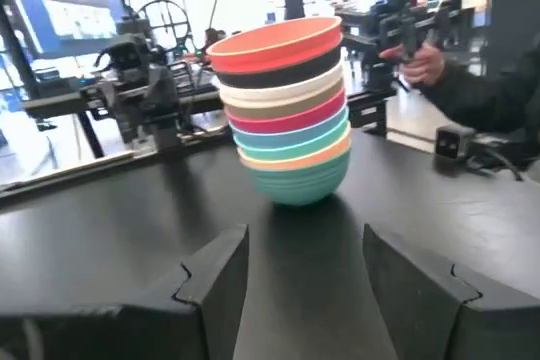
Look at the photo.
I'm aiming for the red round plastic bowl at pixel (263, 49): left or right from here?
Left
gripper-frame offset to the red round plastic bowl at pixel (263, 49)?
Left 2.5 cm, up 7.0 cm and forward 23.1 cm
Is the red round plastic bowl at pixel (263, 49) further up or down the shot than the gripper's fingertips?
Up
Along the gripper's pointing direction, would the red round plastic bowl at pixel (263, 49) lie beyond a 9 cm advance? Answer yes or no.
Yes
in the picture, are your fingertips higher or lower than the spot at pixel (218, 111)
Lower
